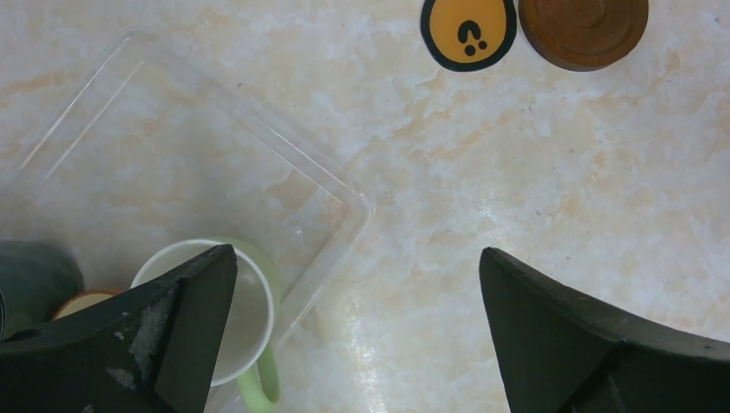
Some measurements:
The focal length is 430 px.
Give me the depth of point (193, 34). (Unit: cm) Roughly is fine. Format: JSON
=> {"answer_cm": 34}
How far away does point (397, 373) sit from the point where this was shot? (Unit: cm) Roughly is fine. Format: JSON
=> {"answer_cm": 34}
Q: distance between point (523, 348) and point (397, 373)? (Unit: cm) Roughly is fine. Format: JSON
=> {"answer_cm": 25}
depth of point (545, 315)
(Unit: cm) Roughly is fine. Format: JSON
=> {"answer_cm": 10}
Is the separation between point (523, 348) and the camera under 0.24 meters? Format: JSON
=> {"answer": true}
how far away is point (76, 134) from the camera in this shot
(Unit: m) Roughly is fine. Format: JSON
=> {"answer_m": 0.33}
